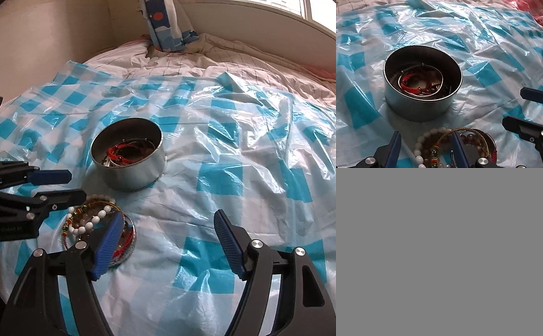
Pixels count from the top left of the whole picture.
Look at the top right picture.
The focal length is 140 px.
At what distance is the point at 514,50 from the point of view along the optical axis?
319 millimetres

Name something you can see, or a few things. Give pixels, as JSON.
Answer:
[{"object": "round metal tin", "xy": [423, 86]}]

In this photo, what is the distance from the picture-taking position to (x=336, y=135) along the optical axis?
0.124 meters

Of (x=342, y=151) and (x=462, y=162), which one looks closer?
(x=462, y=162)

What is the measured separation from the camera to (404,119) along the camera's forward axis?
0.165 m

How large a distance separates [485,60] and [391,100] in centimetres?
20.7

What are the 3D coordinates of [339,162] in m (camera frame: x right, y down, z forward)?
(-0.111, 0.086, 0.103)

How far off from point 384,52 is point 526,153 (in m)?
0.287

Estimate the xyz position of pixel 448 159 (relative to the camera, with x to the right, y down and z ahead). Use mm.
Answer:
(12, 84, 137)

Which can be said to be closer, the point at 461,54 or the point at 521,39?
the point at 461,54

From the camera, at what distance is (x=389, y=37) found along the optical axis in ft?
0.916

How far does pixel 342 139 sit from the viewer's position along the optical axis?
0.124 m

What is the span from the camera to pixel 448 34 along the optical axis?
325 millimetres

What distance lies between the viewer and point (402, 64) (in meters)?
0.191

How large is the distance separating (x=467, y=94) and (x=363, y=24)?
1.102 feet

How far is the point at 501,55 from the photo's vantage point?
0.935 ft

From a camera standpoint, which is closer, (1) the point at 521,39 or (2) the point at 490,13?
(1) the point at 521,39

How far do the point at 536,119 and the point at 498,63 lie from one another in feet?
0.455
